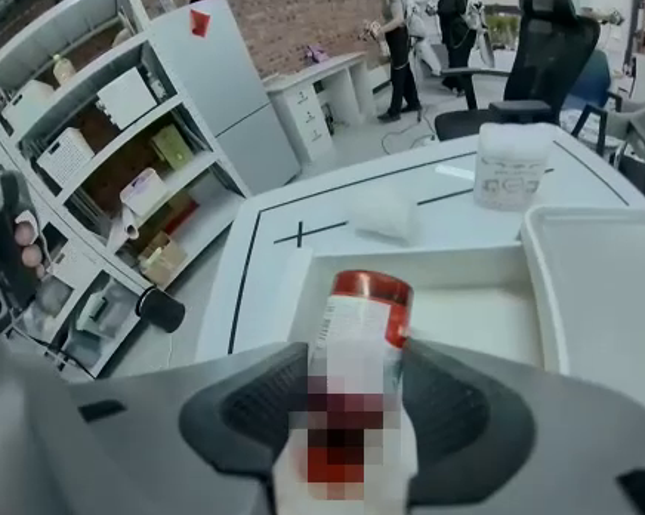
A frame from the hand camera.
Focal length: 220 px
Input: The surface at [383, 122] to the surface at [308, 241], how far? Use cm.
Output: roughly 234.1 cm
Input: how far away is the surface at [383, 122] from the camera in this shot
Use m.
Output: I'd say 2.038 m.
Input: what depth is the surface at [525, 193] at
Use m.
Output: It's roughly 0.168 m from the lens.
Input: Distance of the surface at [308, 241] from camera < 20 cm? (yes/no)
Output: No
